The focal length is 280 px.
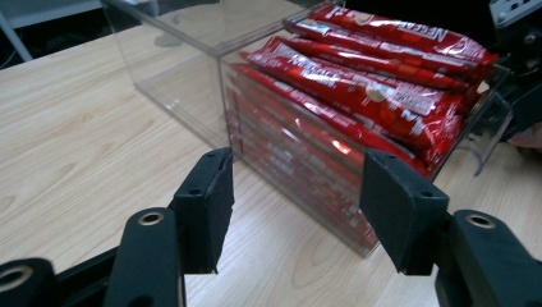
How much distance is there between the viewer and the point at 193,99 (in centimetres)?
24.3

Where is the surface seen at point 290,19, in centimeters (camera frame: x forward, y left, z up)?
(22.8, -1.6, 11.0)

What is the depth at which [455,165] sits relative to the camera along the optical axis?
263mm

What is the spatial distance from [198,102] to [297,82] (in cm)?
9.9

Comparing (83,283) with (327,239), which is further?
(327,239)

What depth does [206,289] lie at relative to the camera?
188 mm

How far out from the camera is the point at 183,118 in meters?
0.287

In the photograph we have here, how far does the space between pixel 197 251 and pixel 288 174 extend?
14.6 cm

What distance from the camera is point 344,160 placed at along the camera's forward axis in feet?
0.537

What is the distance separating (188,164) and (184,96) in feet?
0.207

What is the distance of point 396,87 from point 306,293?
0.495 ft

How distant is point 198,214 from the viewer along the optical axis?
72mm

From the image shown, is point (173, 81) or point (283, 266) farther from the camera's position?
point (173, 81)

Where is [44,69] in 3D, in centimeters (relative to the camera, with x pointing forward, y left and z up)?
(36.7, 30.3, 11.2)

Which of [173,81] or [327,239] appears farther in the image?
[173,81]

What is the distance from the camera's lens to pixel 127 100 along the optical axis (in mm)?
327

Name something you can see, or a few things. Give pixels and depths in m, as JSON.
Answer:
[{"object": "bars", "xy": [364, 90], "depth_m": 0.161}]

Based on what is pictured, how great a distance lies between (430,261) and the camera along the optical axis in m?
0.074
